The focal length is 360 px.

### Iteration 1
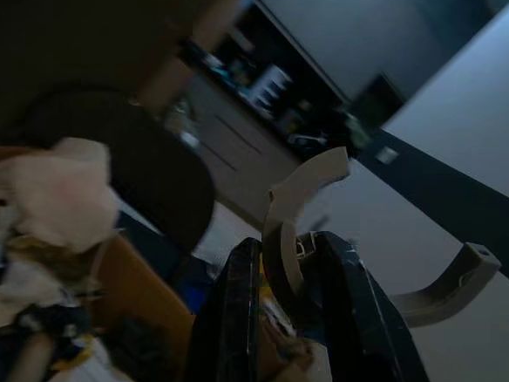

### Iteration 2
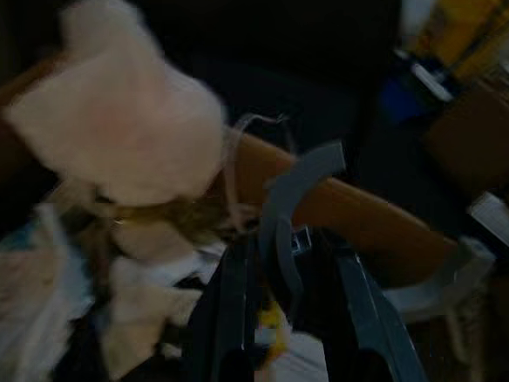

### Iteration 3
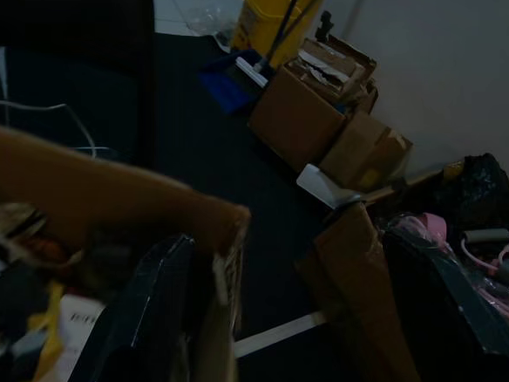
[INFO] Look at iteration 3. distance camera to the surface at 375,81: 118.3 cm
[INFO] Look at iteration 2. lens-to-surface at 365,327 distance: 7.0 cm
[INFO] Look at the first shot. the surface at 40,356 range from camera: 39.8 cm
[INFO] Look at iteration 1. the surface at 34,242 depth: 48.9 cm
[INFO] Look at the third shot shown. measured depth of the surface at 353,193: 104.5 cm
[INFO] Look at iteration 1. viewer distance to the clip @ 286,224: 10.3 cm
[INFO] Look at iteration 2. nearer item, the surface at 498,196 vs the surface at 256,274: the surface at 256,274
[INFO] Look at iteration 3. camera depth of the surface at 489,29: 89.3 cm
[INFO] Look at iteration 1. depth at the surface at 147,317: 55.4 cm
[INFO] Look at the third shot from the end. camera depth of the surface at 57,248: 51.4 cm
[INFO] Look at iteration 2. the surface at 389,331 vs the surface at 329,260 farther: the surface at 329,260
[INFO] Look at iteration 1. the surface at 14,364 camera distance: 37.1 cm
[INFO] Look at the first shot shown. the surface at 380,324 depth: 7.0 cm
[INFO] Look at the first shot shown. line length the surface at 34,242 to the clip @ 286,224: 50.2 cm
